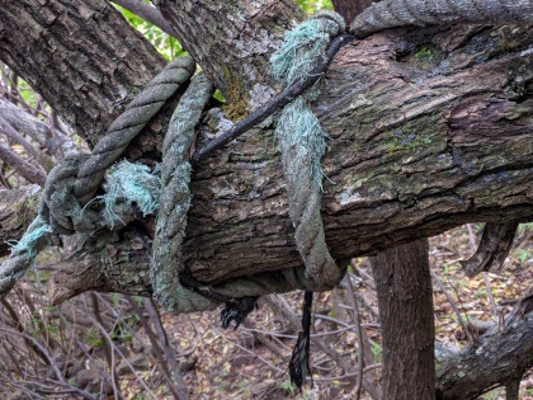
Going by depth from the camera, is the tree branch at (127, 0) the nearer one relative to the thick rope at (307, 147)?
no
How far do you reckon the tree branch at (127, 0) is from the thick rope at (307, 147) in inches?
24.7
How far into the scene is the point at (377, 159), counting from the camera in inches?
28.1
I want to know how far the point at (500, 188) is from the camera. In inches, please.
27.1
